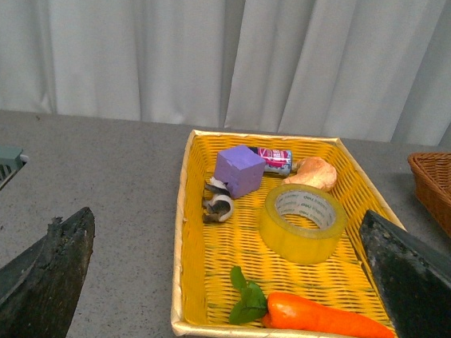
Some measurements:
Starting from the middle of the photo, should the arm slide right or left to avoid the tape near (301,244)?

left

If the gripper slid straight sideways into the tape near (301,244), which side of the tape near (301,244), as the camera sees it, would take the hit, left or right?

left

